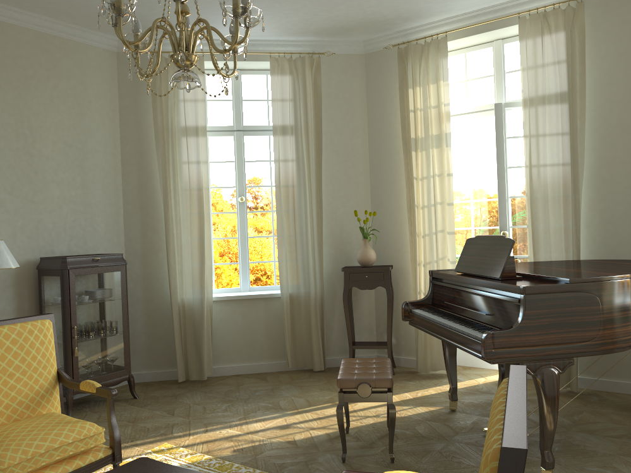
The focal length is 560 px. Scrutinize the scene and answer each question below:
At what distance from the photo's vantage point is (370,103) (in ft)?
20.6

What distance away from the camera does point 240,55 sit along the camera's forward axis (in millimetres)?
6085

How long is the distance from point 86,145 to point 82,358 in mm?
2105

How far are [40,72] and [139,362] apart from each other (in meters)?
3.04

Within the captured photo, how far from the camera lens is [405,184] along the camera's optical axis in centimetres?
606

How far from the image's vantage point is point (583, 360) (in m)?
5.08

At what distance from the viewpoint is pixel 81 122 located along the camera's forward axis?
5.54 meters

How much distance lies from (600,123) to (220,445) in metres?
4.15

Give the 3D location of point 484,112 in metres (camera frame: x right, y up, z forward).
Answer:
(1.76, 1.30, 5.84)

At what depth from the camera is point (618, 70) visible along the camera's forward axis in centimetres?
484

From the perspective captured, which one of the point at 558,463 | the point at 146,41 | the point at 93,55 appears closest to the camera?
the point at 146,41

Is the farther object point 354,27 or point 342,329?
point 342,329

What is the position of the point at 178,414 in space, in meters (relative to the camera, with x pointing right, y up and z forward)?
(-1.17, -1.52, 4.79)

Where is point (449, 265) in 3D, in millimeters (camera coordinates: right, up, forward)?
(1346, -292, 5639)

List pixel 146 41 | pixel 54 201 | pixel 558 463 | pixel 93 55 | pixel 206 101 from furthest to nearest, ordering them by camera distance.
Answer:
pixel 206 101 → pixel 93 55 → pixel 54 201 → pixel 558 463 → pixel 146 41

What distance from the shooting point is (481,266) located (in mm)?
3875

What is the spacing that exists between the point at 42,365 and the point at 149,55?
1881 millimetres

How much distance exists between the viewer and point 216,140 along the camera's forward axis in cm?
636

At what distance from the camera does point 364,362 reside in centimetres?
403

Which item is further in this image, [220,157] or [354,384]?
[220,157]

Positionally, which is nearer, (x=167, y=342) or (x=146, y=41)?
(x=146, y=41)

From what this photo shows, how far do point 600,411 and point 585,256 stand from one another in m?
1.35

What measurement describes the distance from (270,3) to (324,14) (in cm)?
58
